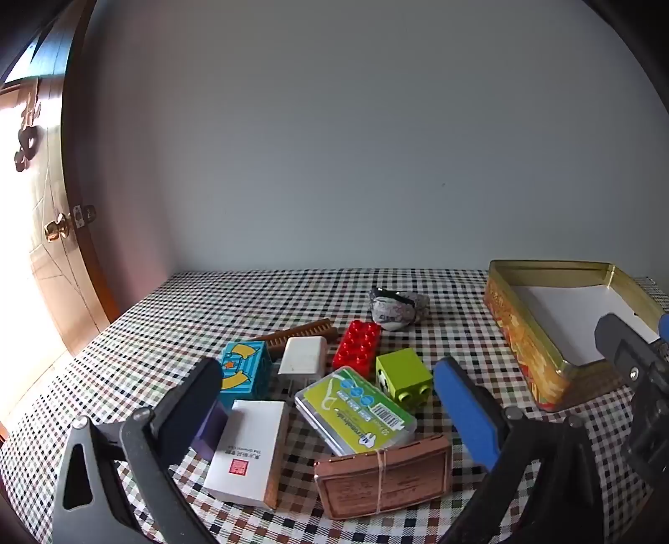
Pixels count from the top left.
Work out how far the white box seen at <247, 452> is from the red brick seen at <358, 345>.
13.0 centimeters
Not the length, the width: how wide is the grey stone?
4.3 centimeters
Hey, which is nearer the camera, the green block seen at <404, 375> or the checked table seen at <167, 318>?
the green block
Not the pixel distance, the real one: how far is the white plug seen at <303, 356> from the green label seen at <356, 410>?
7.3 centimeters
